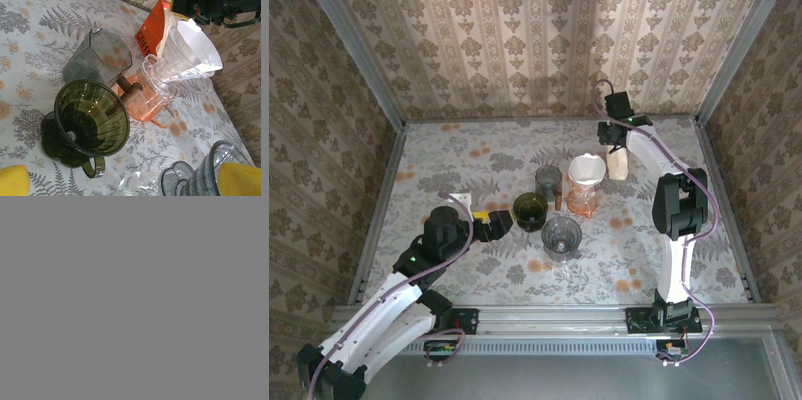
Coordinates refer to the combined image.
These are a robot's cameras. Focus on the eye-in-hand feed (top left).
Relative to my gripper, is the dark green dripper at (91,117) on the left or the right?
Left.

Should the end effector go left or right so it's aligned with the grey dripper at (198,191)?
Right.

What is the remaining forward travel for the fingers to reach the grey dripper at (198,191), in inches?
2.6 inches.

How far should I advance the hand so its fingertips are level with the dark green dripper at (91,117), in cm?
18.5 centimetres.

